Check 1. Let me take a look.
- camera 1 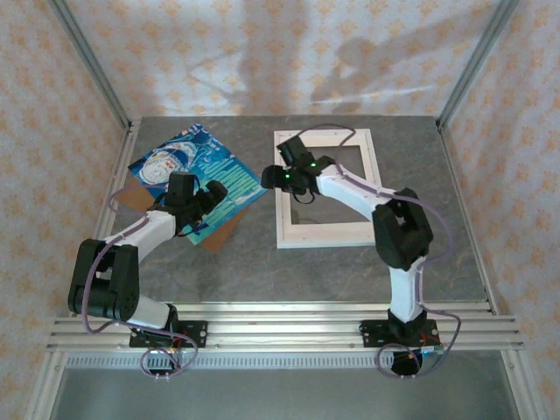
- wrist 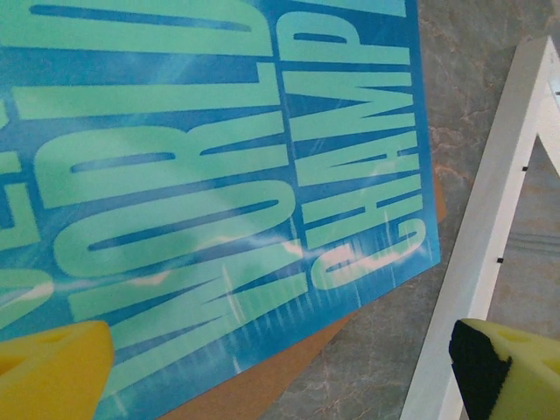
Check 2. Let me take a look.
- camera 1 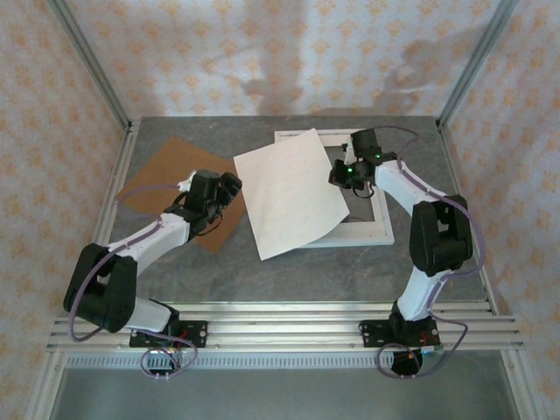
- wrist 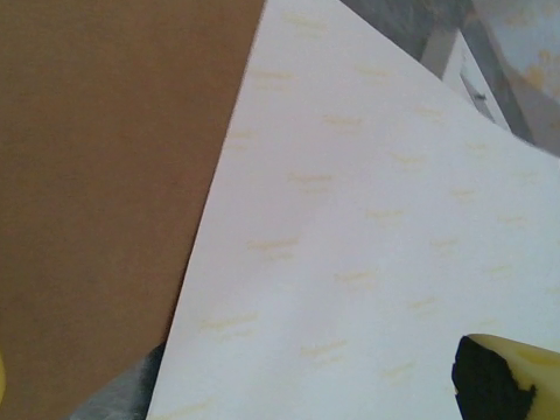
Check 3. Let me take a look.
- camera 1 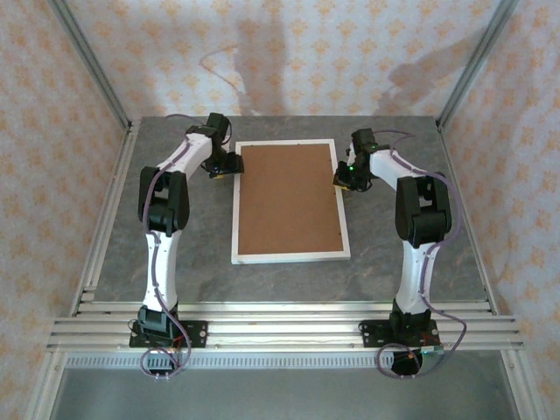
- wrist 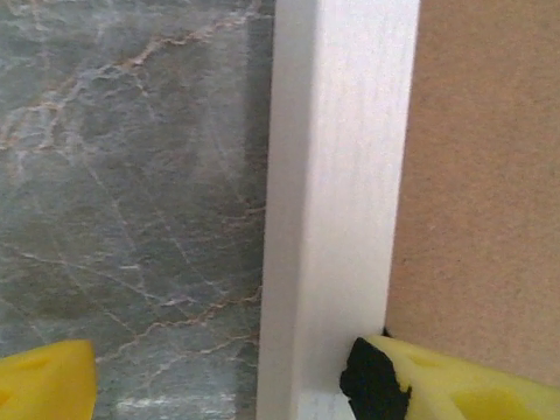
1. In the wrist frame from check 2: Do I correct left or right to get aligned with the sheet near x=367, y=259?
Right
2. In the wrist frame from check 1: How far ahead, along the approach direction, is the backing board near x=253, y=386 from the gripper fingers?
43 mm
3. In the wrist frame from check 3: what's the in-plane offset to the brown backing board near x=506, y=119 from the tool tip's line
Right by 69 mm, up by 39 mm
